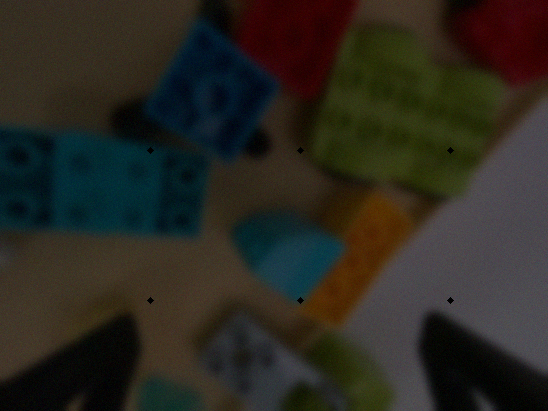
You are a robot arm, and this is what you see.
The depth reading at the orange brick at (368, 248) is 0.16 m.
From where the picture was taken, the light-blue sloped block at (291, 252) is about 0.13 m away.
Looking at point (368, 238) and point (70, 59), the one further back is point (368, 238).
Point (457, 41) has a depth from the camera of 0.16 m.
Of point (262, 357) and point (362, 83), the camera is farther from point (262, 357).
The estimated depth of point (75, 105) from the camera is 0.12 m.
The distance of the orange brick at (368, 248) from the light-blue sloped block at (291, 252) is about 0.05 m.
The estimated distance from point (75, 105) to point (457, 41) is 0.17 m.
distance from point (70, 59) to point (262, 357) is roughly 0.15 m
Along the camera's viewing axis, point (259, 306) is 0.18 m out.
